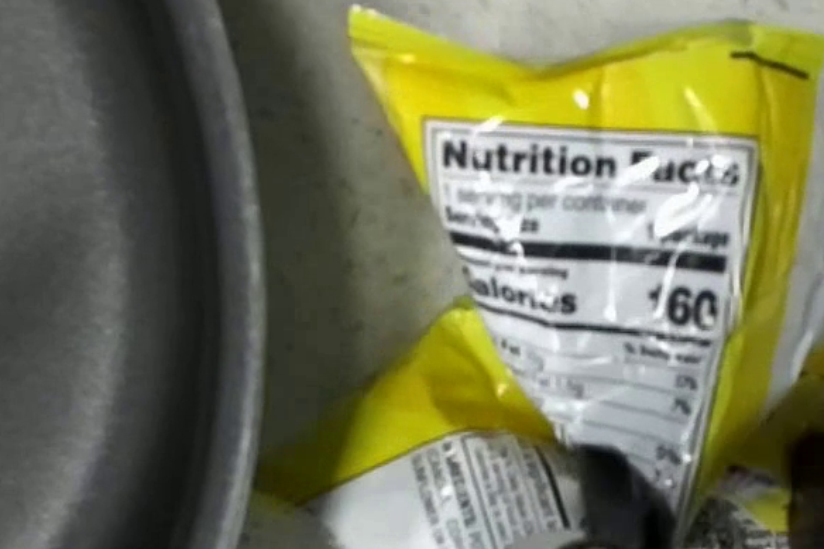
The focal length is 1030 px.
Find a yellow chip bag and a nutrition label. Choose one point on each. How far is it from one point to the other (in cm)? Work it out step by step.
Yellow chip bag: at (780, 242), depth ≈ 14.4 cm
Nutrition label: at (598, 216), depth ≈ 14.7 cm
Offset in the image plane ≈ 2.6 cm
Depth offset = 14.7 - 14.4 = 0.3 cm
Straight-line distance = sqrt(offset in the image plane^2 + depth offset^2) = sqrt(2.6^2 + 0.3^2) = 2.6 cm
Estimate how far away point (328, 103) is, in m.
0.200
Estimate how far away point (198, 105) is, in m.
0.143
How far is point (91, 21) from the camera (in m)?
0.181
